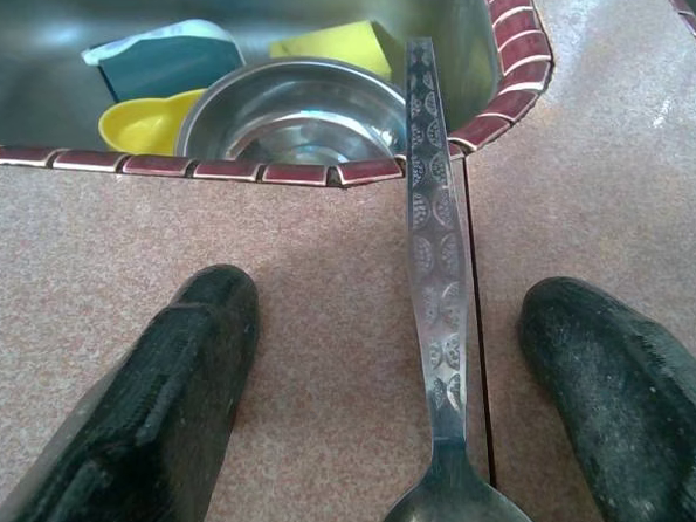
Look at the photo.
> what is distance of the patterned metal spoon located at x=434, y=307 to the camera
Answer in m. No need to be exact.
About 0.10 m
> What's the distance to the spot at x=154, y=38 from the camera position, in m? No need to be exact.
About 0.32 m
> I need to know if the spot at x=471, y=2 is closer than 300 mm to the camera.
Yes
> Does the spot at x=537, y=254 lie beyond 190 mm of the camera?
No
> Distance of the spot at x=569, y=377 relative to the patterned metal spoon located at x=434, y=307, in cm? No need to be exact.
About 3 cm
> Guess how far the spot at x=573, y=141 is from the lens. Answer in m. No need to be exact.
About 0.14 m
